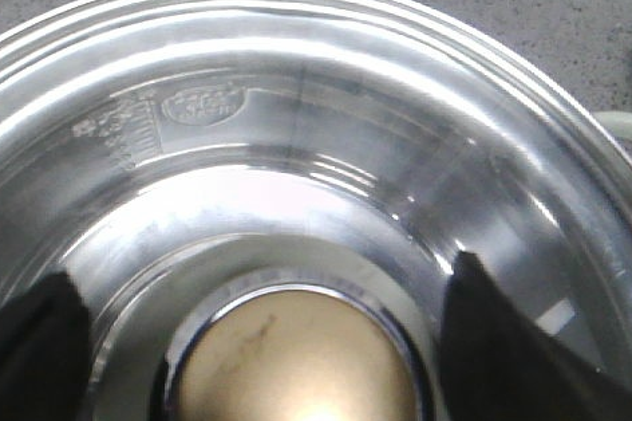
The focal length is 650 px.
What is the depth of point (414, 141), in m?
0.212
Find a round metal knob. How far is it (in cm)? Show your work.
Pixel: (295, 405)
Opposite edges: (172, 412), (415, 412)
Apparent size = 415 - 172 = 243 px
Physical size ≈ 3.8 cm
Depth = focal length * physical size / apparent size = 650 * 3.8 / 243 = 10.2 cm
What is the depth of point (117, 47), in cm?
19.0
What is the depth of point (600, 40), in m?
0.375
